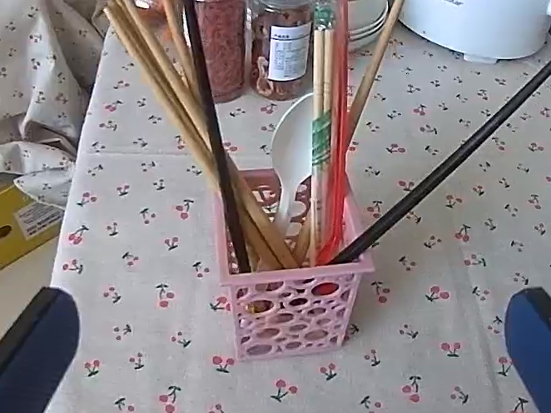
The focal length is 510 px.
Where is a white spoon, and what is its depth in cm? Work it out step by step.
Pixel: (291, 146)
Opposite edges: (289, 221), (293, 102)
Apparent span = √((293 - 289)² + (221 - 102)²) = 119 px
Actual span ≈ 6.7 cm
Depth = focal length × actual span / apparent span = 510 × 6.7 / 119 = 28.7 cm
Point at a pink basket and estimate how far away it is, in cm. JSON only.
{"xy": [300, 310], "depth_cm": 27.3}
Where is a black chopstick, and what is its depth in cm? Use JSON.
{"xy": [397, 209], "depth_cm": 23.2}
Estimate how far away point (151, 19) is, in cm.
53.2
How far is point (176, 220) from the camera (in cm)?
38.5
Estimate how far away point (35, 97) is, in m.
0.59
